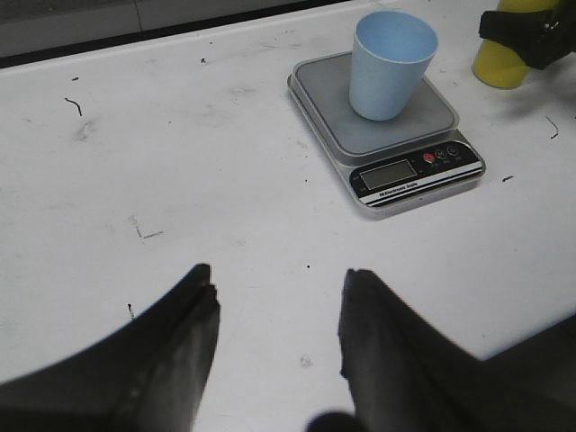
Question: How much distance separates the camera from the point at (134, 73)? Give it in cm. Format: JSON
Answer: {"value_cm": 52.2}

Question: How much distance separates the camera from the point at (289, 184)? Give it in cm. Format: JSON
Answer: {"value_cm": 44.2}

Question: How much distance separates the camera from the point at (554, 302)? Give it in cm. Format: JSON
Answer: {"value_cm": 38.8}

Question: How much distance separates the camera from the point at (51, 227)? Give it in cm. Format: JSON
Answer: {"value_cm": 39.7}

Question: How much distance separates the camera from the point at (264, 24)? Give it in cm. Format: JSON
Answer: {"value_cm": 59.4}

